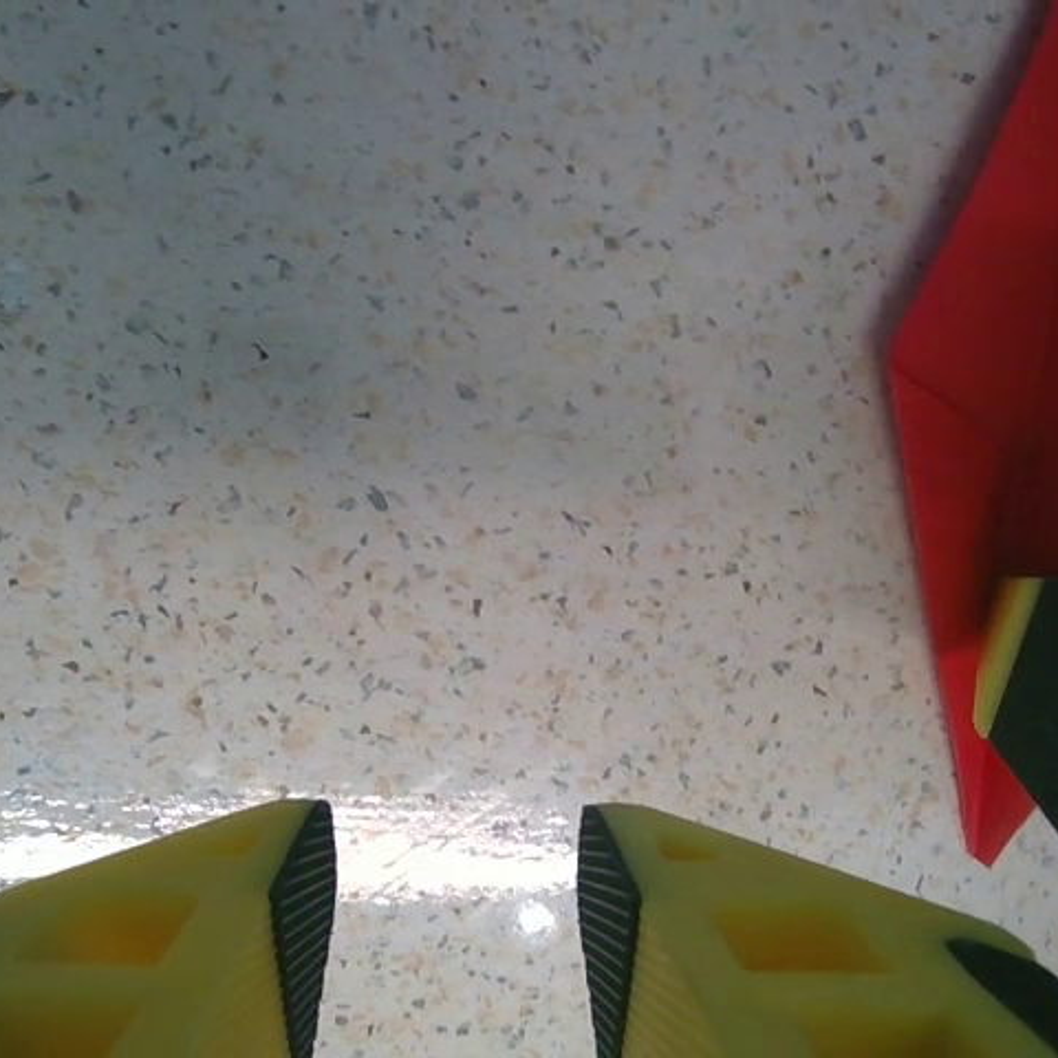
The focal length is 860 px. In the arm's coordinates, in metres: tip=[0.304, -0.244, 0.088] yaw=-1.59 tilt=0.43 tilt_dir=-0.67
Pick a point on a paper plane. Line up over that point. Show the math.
Paper plane: pixel (1041, 373)
Spot straight below the gripper: (354, 652)
Offset right in the image ≈ 0.156 m
Offset up in the image ≈ 0.054 m
Image right, in the arm's axes = (cos(yaw), sin(yaw)) = (cos(-1.59), sin(-1.59)) = (-0.019, -1.000)
Image up, in the arm's axes = (-sin(yaw), cos(yaw)) = (1.000, -0.019)
Move = offset right × image right + offset up × image up = 0.156 × (-0.019, -1.000) + 0.054 × (1.000, -0.019) = (0.051, -0.157) m
Goal = tip + move = (0.304, -0.244) + (0.051, -0.157) = (0.355, -0.401) m
Length of the move = √(0.051² + (-0.157)²) = 0.165 m
Lined up before the move (within 0.02 m)? 0.165 ≥ 0.02, so no
